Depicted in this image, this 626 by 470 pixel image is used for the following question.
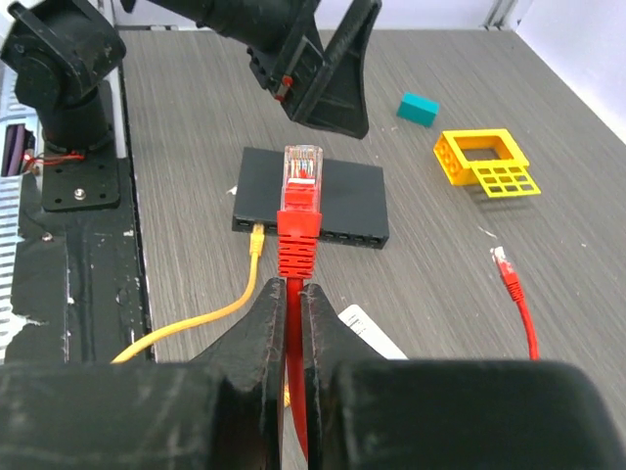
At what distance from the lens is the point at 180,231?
1.357 feet

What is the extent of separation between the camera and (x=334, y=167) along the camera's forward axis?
470mm

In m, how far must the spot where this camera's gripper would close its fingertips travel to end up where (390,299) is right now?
0.280

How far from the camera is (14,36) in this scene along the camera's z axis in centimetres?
32.9

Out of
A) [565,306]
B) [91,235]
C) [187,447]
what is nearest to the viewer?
[187,447]

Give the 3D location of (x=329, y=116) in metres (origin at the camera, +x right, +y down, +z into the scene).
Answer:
(0.013, -0.095, 0.340)

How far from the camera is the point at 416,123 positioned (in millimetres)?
586

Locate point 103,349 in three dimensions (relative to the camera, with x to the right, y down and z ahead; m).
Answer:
(-0.169, 0.092, 0.334)

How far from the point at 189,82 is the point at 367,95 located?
24.4 centimetres

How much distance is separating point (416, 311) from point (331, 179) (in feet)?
0.536

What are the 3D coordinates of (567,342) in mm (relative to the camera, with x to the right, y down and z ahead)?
(253, 106, 421)

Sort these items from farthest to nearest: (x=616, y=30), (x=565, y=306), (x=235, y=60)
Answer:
(x=616, y=30) → (x=235, y=60) → (x=565, y=306)

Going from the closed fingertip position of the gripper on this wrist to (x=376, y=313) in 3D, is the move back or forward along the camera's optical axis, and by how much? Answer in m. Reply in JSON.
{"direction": "forward", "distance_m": 0.251}

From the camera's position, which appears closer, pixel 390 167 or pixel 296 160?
pixel 296 160

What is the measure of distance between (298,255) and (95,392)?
10.0 centimetres

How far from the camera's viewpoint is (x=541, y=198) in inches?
21.34

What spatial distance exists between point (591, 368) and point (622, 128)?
1.470ft

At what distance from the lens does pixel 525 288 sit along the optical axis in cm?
45.2

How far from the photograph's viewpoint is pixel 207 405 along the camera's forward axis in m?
0.033

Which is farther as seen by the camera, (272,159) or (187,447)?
(272,159)

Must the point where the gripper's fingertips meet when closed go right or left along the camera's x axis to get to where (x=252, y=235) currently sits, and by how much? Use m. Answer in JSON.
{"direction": "left", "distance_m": 0.051}

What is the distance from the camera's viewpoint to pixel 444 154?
539 mm

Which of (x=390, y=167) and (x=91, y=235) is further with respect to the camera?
(x=390, y=167)

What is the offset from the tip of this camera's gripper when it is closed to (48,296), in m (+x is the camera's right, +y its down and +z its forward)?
(-0.216, 0.031, 0.198)

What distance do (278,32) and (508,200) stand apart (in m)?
0.361

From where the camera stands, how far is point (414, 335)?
395 mm

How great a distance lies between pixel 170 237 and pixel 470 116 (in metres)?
0.459
